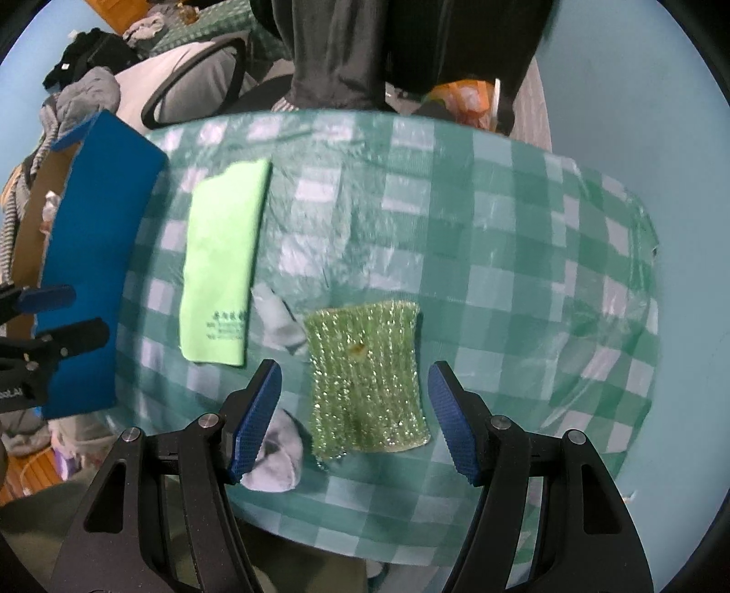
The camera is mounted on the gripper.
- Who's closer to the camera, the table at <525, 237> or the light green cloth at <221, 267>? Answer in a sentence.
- Weighing the table at <525, 237> against the light green cloth at <221, 267> for camera distance, the nearer is the table.
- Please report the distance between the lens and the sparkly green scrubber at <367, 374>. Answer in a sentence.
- By my estimate, the sparkly green scrubber at <367, 374> is 17.7 centimeters from the camera.
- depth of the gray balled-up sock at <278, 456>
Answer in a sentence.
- From the viewpoint of this photo, the gray balled-up sock at <278, 456> is 15.5 centimeters away.
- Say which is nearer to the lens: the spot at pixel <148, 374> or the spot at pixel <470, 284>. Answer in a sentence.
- In the comparison between the spot at pixel <148, 374> and the spot at pixel <470, 284>, the closer to the camera is the spot at pixel <470, 284>.
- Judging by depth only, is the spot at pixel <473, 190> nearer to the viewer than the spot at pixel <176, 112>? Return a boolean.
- true
